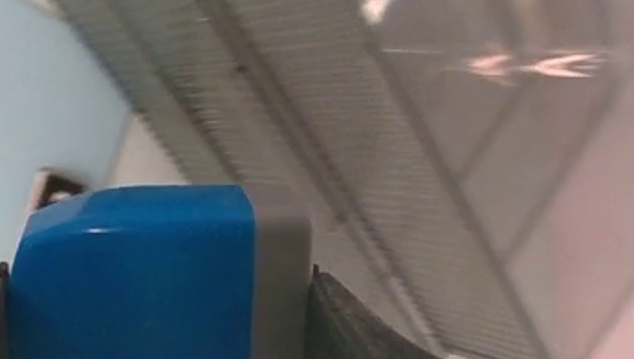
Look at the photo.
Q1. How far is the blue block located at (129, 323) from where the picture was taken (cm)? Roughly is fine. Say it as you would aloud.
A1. Thirteen centimetres

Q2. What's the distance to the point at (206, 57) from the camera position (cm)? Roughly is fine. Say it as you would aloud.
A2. Twenty-seven centimetres

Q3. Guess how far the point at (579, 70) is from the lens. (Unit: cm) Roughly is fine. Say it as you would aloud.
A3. Forty-two centimetres

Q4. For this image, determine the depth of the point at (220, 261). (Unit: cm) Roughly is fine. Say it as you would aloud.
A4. Thirteen centimetres

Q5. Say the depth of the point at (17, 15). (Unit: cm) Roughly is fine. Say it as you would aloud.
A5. Thirty centimetres

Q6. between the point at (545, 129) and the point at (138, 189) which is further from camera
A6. The point at (545, 129)

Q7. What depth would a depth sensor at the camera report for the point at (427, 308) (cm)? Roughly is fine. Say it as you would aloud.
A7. Thirty-one centimetres

